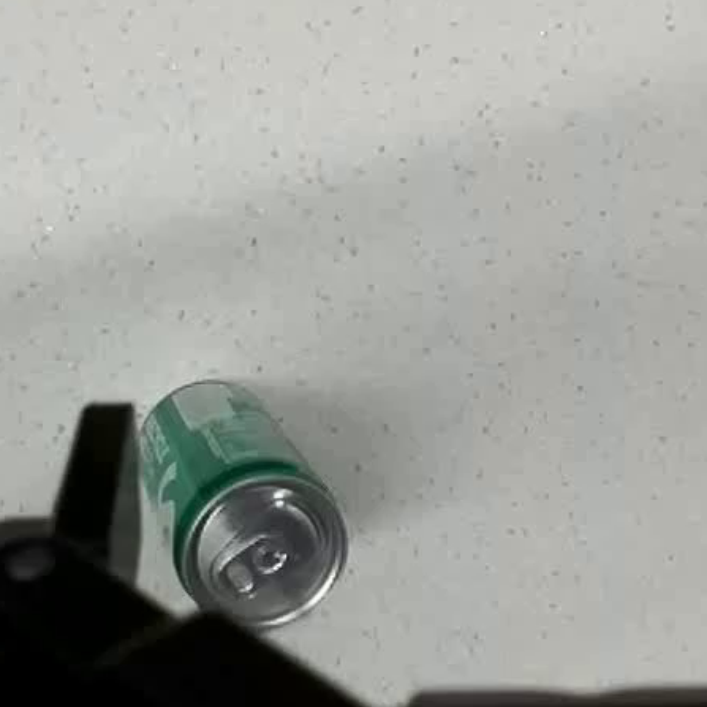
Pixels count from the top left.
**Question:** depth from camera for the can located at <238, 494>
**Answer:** 36.4 cm.

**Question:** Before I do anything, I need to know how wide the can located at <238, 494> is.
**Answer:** 5.2 cm.

